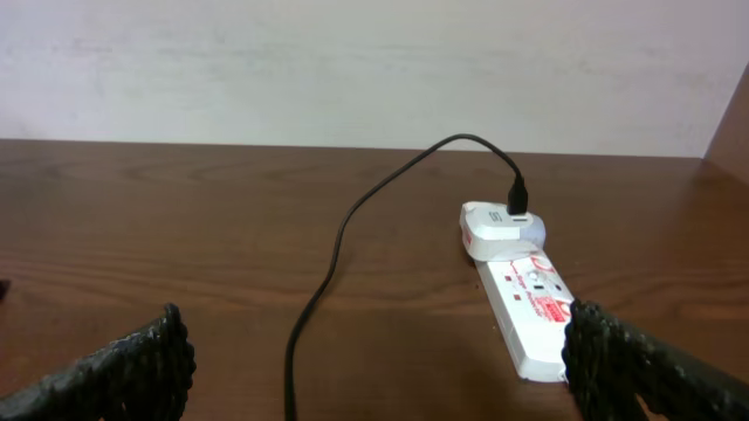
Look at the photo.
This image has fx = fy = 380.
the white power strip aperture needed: 2.6 inches
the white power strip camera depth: 11.6 inches
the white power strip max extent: 6.1 inches
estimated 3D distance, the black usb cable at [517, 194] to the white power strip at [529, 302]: 3.7 inches
